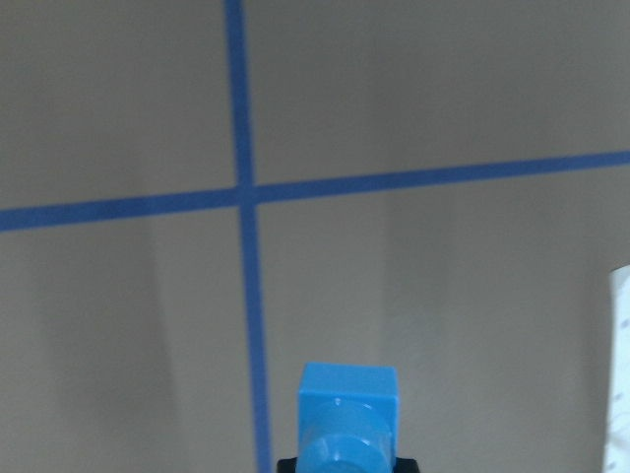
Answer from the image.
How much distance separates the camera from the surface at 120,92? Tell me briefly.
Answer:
The camera is separated from the surface at 120,92 by 226 mm.
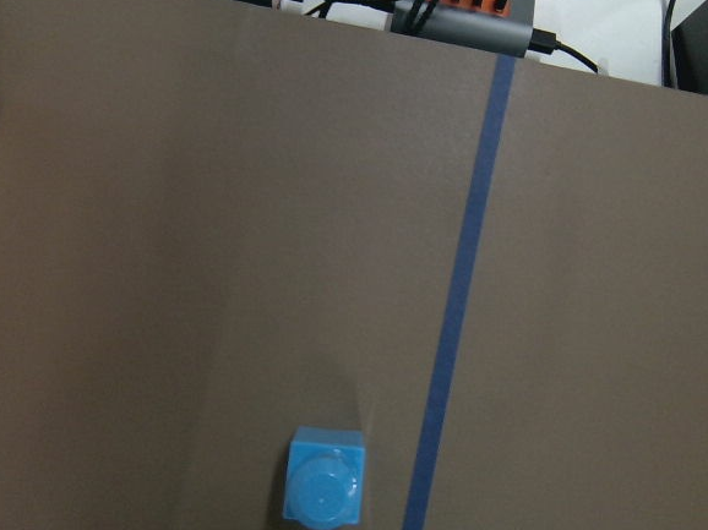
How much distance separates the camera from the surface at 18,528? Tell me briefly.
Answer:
The camera is separated from the surface at 18,528 by 265 mm.
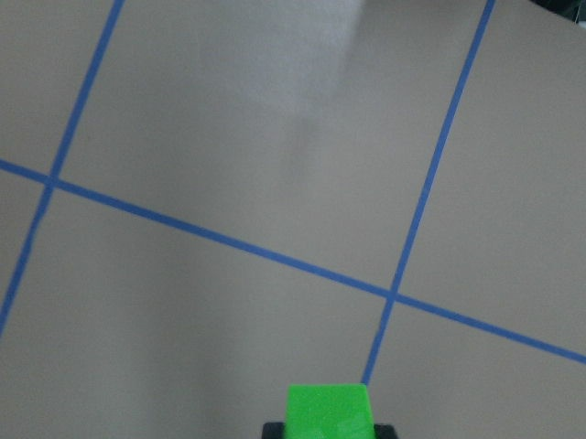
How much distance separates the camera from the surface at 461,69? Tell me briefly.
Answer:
The camera is separated from the surface at 461,69 by 509 mm.
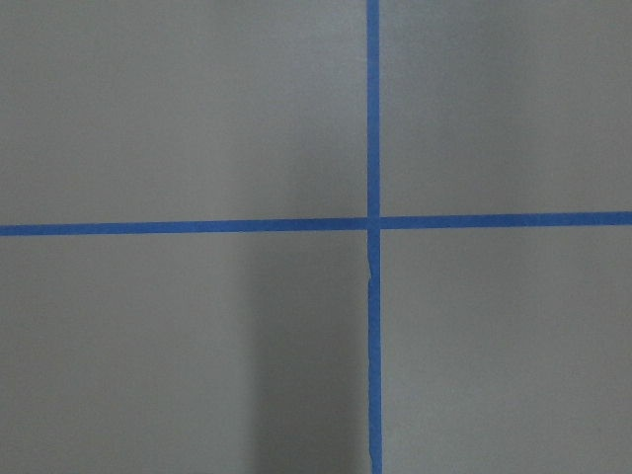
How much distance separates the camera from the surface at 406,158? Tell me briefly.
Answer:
The camera is separated from the surface at 406,158 by 365 mm.
